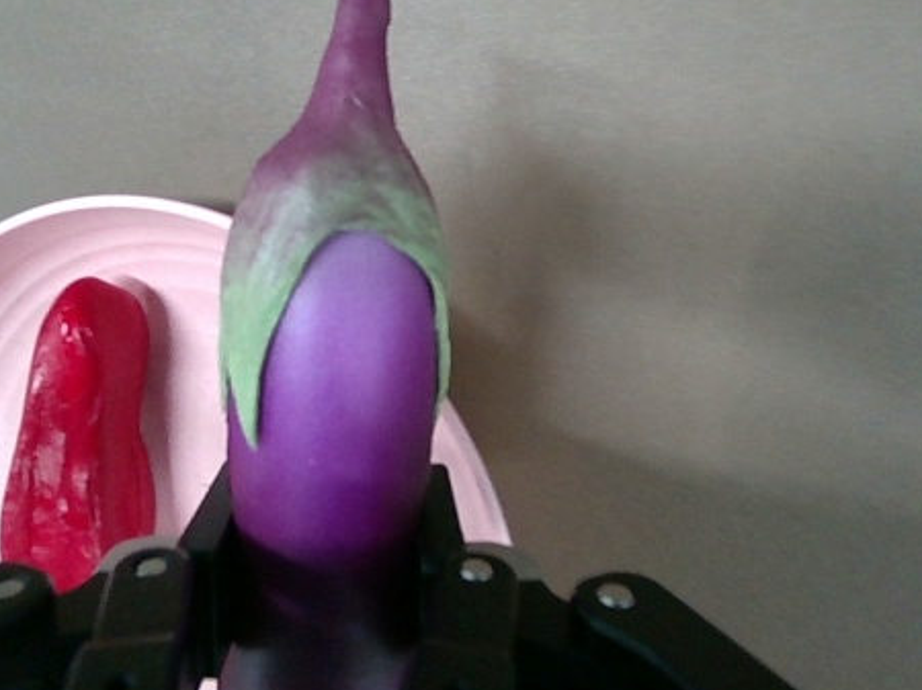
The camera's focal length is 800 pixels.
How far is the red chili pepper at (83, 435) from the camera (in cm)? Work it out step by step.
Physical size ≈ 3.2 cm
Endpoints: (22, 423), (146, 448)
Apparent size = √((146 - 22)² + (448 - 423)²) = 126 px
Depth = focal length × physical size / apparent size = 800 × 3.2 / 126 = 20.3 cm
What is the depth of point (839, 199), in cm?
16.6
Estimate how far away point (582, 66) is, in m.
0.18
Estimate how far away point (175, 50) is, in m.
0.21
